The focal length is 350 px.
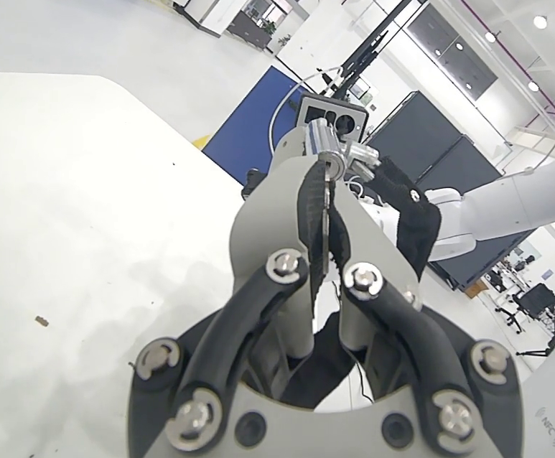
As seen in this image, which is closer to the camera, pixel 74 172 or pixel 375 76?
pixel 74 172

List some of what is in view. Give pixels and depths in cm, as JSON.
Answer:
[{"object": "silver lock", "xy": [322, 139], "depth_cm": 17.1}]

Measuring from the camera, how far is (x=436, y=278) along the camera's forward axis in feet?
14.660

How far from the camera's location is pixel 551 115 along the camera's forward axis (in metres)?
5.694

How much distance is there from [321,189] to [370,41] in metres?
2.400

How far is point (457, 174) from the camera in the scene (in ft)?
12.945

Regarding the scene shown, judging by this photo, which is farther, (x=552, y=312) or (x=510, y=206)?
(x=552, y=312)

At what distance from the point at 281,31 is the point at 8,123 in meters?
7.136

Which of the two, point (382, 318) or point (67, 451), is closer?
point (382, 318)

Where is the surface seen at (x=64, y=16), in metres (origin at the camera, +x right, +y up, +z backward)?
(-1.521, 1.503, -2.418)

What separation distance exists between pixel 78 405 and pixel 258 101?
1085 mm

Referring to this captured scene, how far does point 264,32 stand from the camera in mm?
6416

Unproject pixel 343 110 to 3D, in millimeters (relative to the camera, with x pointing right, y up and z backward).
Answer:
(59, 108, -299)

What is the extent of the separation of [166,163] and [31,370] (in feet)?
1.377

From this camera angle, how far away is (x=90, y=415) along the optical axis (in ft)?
0.907

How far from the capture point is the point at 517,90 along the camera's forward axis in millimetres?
5788

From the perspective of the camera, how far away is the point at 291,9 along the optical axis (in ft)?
20.710

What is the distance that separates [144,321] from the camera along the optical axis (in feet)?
1.202
